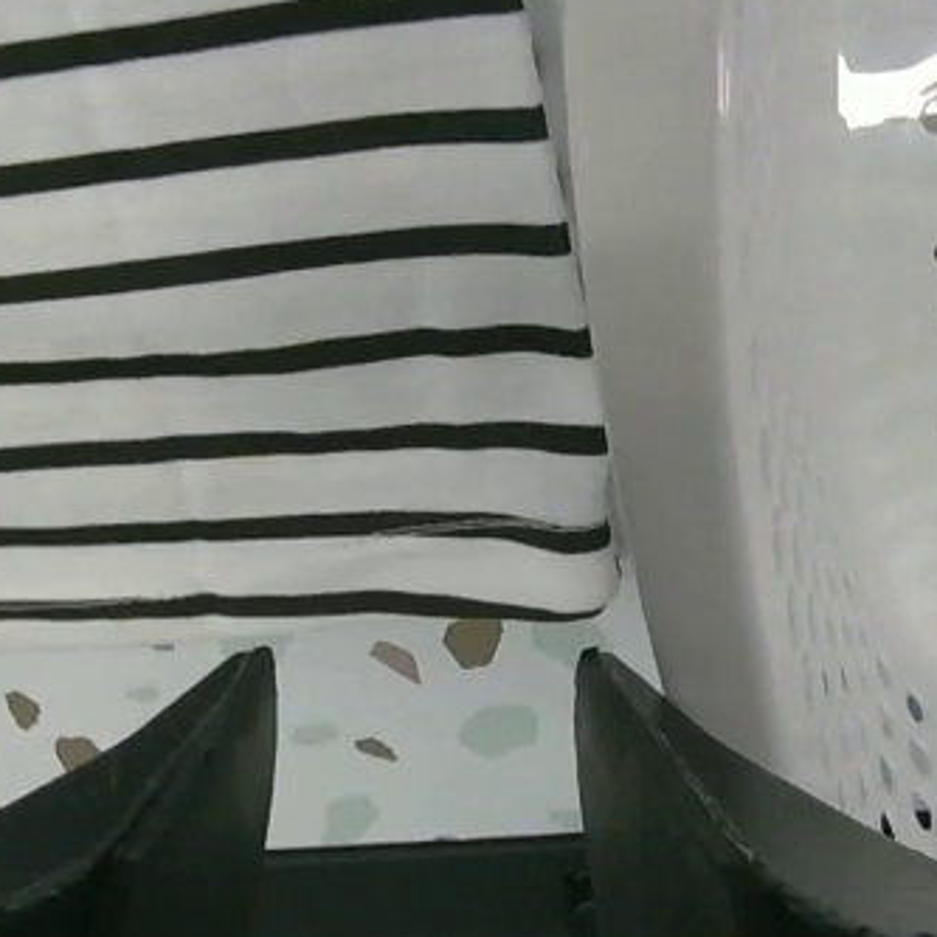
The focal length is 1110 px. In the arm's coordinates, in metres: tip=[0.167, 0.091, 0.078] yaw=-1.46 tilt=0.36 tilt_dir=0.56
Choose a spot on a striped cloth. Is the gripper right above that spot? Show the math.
Striped cloth: at (37, 246)
Where the gripper would land: (488, 441)
Gap right in the picture ≈ -0.083 m
Gap up in the picture ≈ 0.034 m
Picture right, in the arm's axes = (cos(yaw), sin(yaw)) = (cos(-1.46), sin(-1.46)) = (0.111, -0.994)
Picture up, in the arm's axes = (-sin(yaw), cos(yaw)) = (0.994, 0.111)
Move = gap right × picture right + gap up × picture up = -0.083 × (0.111, -0.994) + 0.034 × (0.994, 0.111) = (0.025, 0.086) m
New position = tip + move = (0.167, 0.091) + (0.025, 0.086) = (0.192, 0.177) m
Length of the move = √(0.025² + 0.086²) = 0.090 m
Lined up (within 0.02 m)? 0.090 ≥ 0.02, so no
